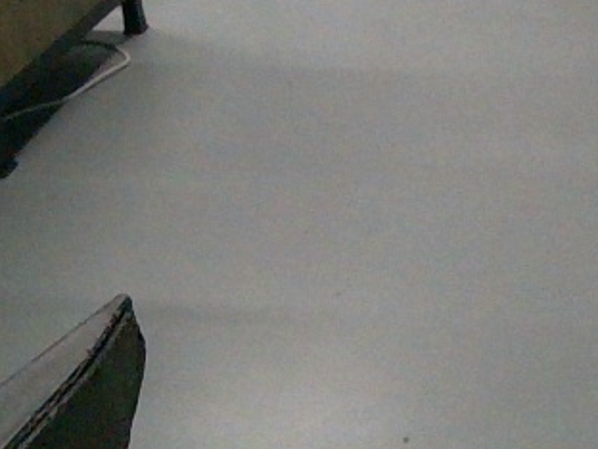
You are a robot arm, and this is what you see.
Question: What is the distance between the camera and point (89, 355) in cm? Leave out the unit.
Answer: 9

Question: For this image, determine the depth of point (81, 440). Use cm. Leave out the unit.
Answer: 9

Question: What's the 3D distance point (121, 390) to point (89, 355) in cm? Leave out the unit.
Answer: 1

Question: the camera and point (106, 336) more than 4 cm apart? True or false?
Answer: true

